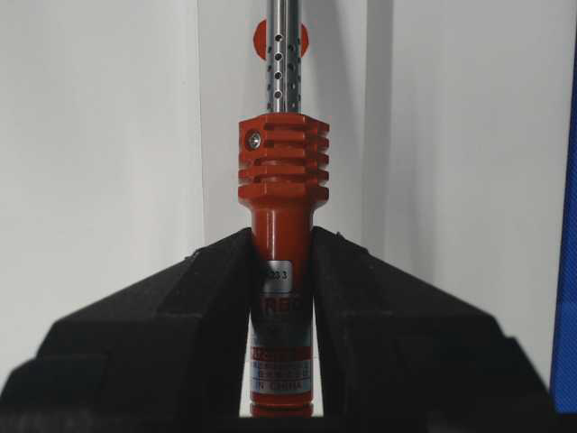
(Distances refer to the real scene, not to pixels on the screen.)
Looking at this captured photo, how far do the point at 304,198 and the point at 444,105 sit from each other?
0.347ft

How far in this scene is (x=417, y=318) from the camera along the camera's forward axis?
0.259ft

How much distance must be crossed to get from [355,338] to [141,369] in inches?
1.07

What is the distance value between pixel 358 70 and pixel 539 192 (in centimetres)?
9.3

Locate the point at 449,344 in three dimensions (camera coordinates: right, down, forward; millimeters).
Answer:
(21, 15, 74)

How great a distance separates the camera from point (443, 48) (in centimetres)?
22.4

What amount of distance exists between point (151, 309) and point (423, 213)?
0.544ft

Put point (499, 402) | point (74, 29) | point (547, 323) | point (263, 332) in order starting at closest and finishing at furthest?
point (499, 402) < point (263, 332) < point (74, 29) < point (547, 323)

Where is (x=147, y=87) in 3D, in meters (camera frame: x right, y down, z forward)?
(-0.050, -0.050, 0.214)

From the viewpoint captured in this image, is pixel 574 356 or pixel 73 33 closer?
pixel 73 33

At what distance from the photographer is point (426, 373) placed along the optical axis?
0.070 m

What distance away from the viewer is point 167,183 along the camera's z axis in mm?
221

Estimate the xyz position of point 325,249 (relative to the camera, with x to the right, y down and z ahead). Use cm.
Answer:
(0.9, 0.5, 13.0)

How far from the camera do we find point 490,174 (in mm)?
235

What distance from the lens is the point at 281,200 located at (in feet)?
0.486

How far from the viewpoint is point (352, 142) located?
0.213m

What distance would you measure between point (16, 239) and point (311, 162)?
0.418ft

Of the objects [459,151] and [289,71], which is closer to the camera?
[289,71]

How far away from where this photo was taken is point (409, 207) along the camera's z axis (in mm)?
233

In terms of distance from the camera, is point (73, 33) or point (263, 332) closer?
point (263, 332)

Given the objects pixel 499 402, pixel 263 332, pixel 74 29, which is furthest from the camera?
pixel 74 29

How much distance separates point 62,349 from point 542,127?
214 mm

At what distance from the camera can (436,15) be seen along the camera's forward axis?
0.222 m
